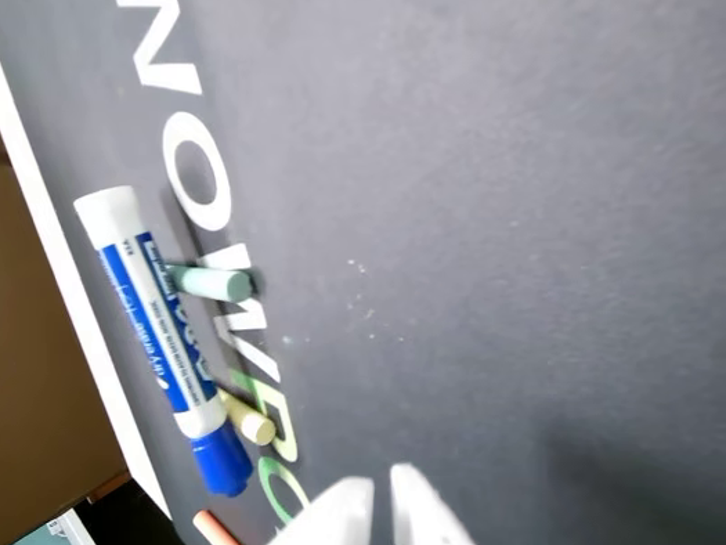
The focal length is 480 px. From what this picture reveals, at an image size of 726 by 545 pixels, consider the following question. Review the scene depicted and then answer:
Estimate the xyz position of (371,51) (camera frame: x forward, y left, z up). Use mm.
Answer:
(90, -2, 42)

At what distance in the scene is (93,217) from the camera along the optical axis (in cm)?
15.8

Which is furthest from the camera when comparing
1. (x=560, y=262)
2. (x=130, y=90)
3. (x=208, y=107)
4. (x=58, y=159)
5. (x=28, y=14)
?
(x=58, y=159)

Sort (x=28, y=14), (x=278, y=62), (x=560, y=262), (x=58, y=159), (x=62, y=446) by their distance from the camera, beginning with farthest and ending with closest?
1. (x=62, y=446)
2. (x=58, y=159)
3. (x=28, y=14)
4. (x=278, y=62)
5. (x=560, y=262)

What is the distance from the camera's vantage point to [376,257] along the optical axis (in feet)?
0.359

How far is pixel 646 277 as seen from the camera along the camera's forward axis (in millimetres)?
71

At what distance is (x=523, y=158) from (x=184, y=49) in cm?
10.5

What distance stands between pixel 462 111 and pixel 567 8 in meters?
0.021

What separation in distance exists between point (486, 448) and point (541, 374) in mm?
27

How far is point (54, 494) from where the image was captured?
48.1cm

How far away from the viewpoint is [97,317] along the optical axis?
0.320 meters

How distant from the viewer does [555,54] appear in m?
0.068

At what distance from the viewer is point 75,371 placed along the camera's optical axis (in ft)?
1.567

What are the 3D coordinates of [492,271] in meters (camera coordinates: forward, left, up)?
(0.089, -0.024, 0.000)

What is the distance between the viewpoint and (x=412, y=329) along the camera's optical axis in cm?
11.0

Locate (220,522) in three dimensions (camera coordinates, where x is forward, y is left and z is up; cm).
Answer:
(28.1, 8.2, -14.4)

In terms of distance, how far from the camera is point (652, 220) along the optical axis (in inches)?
2.65

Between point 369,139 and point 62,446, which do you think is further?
point 62,446

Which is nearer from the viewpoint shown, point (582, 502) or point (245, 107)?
point (582, 502)

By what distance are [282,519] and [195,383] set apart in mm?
81

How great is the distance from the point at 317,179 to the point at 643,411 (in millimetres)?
80

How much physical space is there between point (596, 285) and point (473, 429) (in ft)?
0.155

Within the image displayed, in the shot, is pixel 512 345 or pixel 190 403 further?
pixel 190 403
